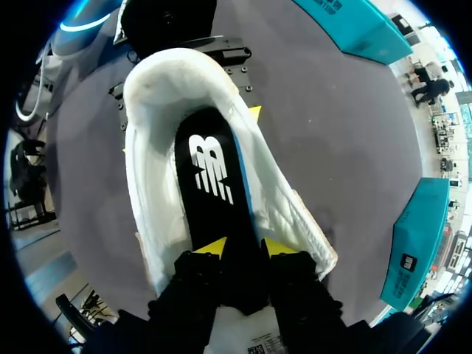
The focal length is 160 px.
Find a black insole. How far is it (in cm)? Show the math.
Location: (207, 161)
Endpoints: (187, 220), (248, 206)
Apparent size = √((248 - 187)² + (220 - 206)²) = 63 px
Physical size ≈ 5.1 cm
Distance from the camera = focal length · physical size / apparent size = 160 · 5.1 / 63 = 13.0 cm
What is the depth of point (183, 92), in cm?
6.2
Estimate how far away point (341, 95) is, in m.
0.186
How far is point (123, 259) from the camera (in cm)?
14.1
